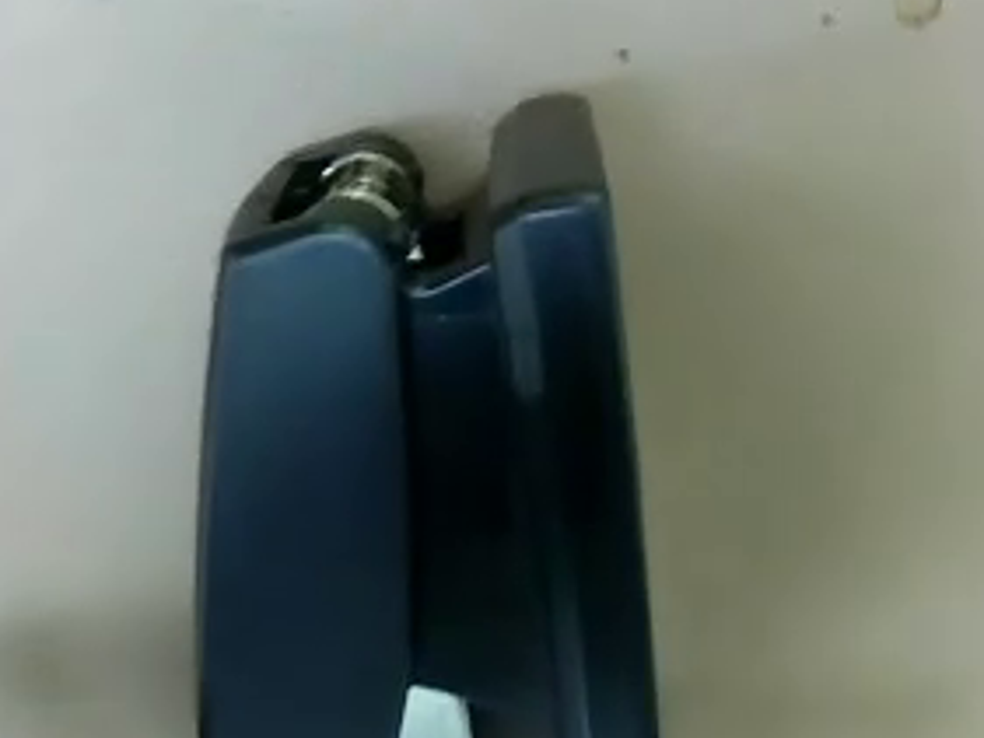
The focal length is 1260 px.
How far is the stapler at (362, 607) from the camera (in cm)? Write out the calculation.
Actual size ≈ 4.0 cm
Endpoints: (199, 617), (647, 592)
Size in pixels = √((647 − 199)² + (617 − 592)²) = 449 px
Distance = focal length × actual size ÷ size in pixels = 1260 × 4.0 ÷ 449 = 11.2 cm
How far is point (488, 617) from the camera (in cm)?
11.4
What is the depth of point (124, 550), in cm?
14.7
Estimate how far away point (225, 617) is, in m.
0.114
